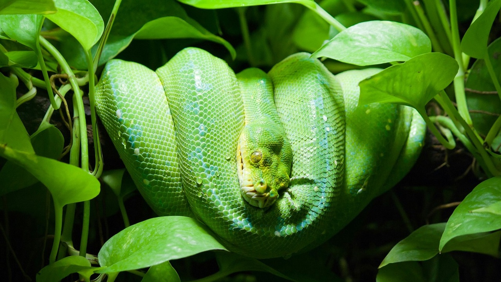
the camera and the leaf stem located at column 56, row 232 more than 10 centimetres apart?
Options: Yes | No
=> Yes
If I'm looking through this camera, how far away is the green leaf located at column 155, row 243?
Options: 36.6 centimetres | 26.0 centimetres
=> 26.0 centimetres
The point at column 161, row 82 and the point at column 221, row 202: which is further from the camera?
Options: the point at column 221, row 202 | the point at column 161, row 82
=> the point at column 161, row 82
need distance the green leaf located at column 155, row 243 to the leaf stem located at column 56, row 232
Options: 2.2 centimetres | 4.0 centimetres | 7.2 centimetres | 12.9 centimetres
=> 7.2 centimetres
